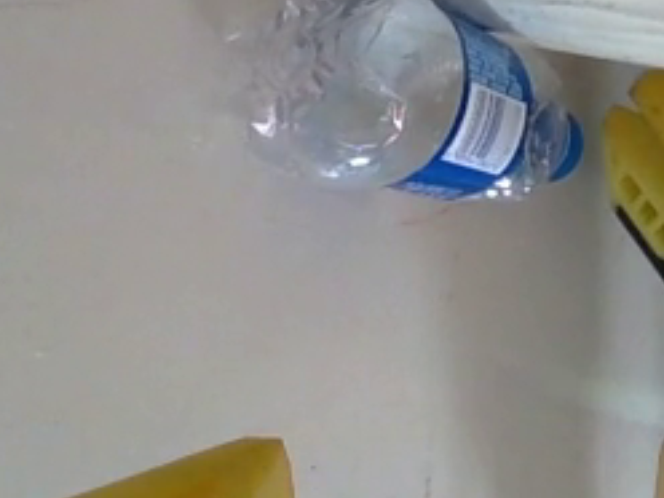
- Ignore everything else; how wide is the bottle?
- 0.056 m.
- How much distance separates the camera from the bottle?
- 0.283 m.
